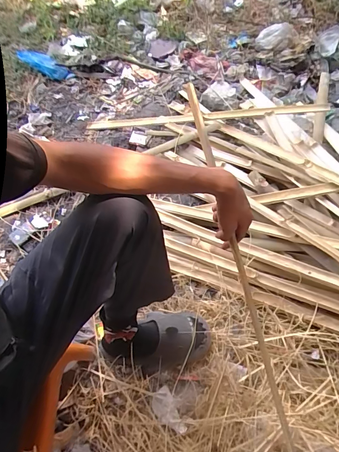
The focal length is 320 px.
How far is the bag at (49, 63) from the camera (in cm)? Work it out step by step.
Edges: (19, 50), (69, 78)
True size ≈ 24.3 cm
Apparent size = √((69 - 19)² + (78 - 50)²) = 57 px
Depth = focal length · true size / apparent size = 320 · 24.3 / 57 = 136.4 cm
